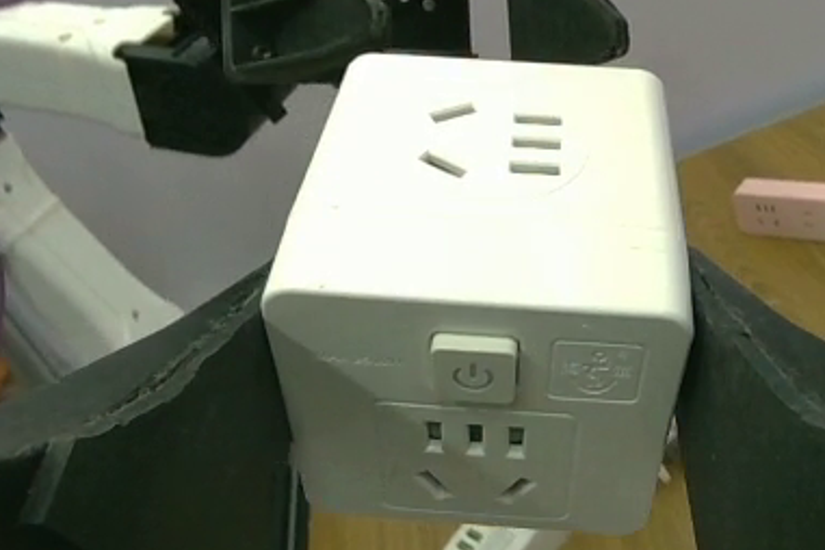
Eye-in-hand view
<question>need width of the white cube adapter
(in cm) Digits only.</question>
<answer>5.6</answer>
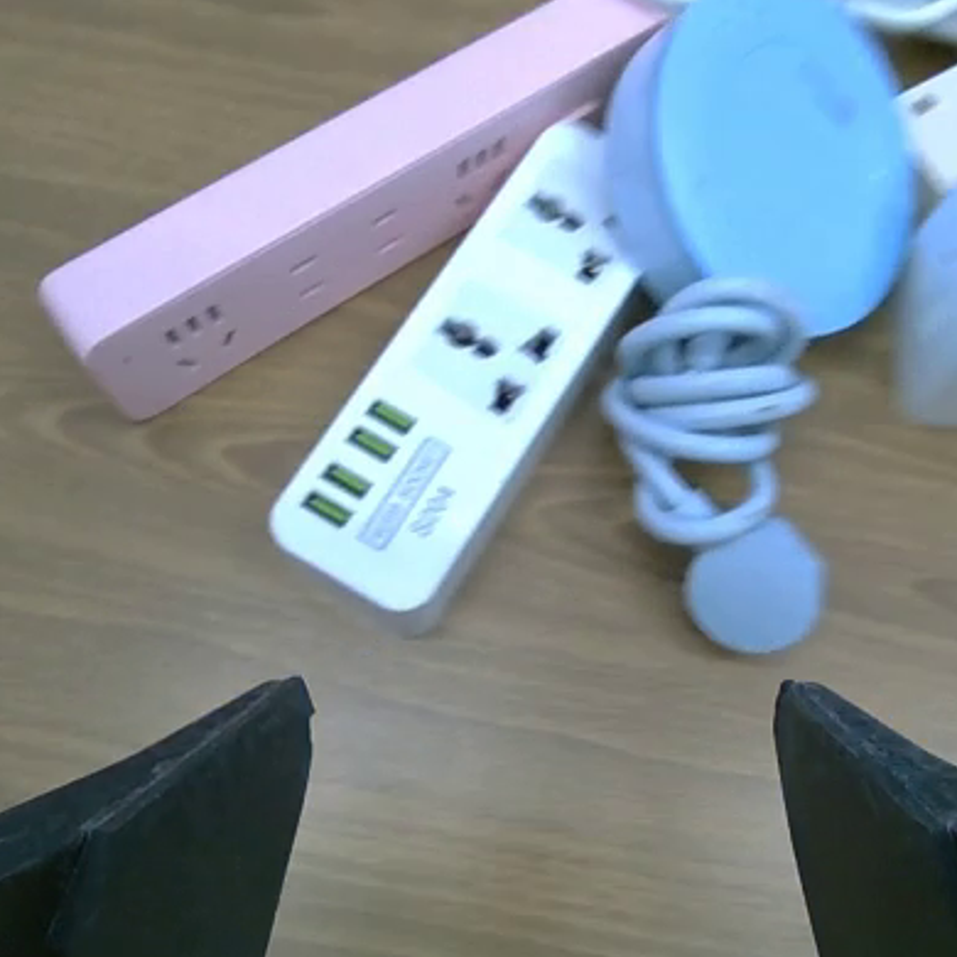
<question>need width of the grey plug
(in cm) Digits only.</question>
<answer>3.8</answer>
